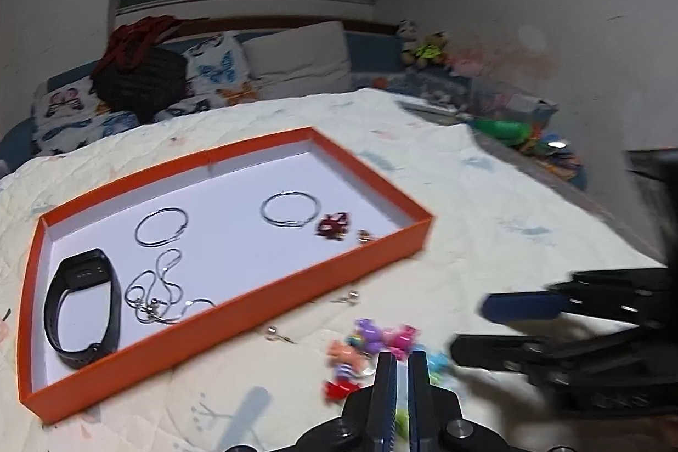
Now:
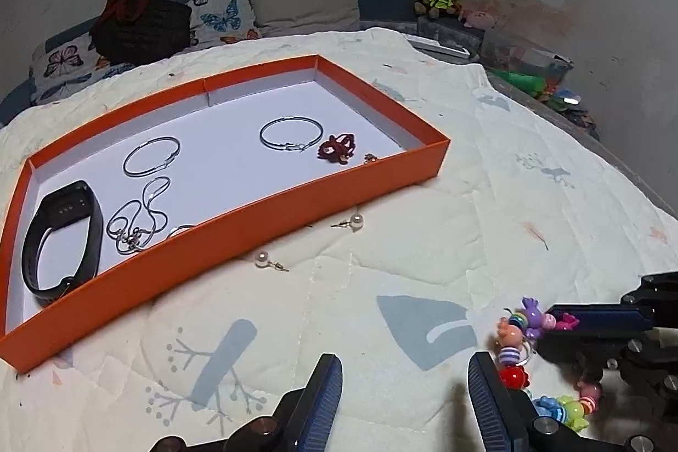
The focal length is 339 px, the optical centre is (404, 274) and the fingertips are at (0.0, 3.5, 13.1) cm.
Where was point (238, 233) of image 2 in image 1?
[250, 312]
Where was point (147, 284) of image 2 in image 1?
[169, 355]
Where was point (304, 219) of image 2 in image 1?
[306, 295]
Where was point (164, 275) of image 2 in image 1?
[185, 347]
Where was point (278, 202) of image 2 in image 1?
[285, 284]
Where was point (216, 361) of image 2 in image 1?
[237, 423]
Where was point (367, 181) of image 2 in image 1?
[362, 259]
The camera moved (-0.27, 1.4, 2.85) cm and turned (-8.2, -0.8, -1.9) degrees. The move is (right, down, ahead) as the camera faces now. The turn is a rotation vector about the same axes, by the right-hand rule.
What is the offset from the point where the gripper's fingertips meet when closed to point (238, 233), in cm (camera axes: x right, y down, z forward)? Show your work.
Same point in image 1: (250, 312)
Lens distortion: too large to triangulate
Depth ≈ 16.6 cm
Right of the camera ≈ -8.9 cm
Down from the camera ≈ -2.2 cm
Offset = (right, down, depth) - fingertips = (-8.9, -2.2, 16.6) - (0.0, 3.5, 13.1) = (-8.9, -5.7, 3.5) cm
Between the fingers? no
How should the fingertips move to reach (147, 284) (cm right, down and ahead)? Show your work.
Same point in image 1: (169, 355)
Lens distortion: too large to triangulate
Depth ≈ 14.0 cm
Right of the camera ≈ -13.5 cm
Down from the camera ≈ 0.6 cm
Offset = (right, down, depth) - fingertips = (-13.5, 0.6, 14.0) - (0.0, 3.5, 13.1) = (-13.5, -2.9, 0.9) cm
Between the fingers? no
